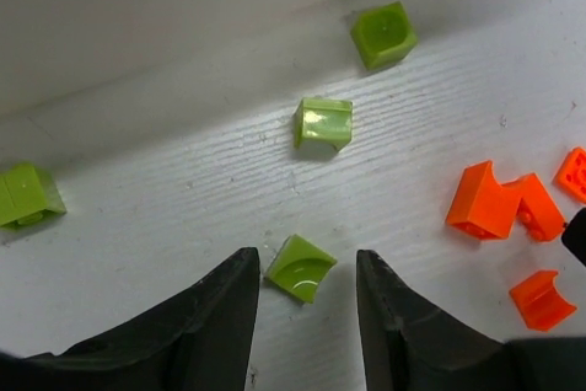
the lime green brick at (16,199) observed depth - 0.13 meters
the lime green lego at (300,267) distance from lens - 0.15 meters
